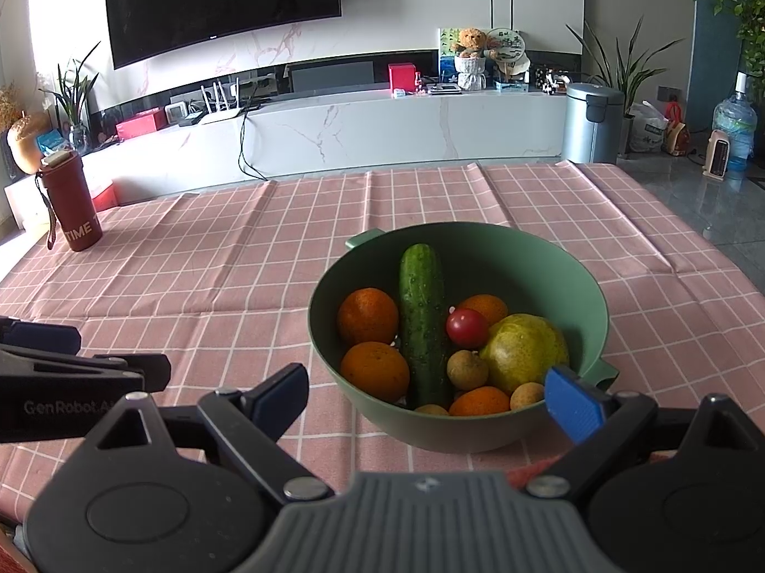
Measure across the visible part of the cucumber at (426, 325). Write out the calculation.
True span: about 3.2 cm
Endpoints: (400, 327), (445, 324)
Span in the image = sqrt((445 - 400)^2 + (327 - 324)^2) = 45 px
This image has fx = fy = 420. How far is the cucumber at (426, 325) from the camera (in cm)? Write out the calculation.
Distance = focal length * true span / span in the image = 420 * 3.2 / 45 = 29.9 cm
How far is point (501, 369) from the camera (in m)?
0.260
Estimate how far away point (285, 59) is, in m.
1.715
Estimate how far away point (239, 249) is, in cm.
48.0
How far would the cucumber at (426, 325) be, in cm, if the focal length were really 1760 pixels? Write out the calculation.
Distance = focal length * true span / span in the image = 1760 * 3.2 / 45 = 125.2 cm
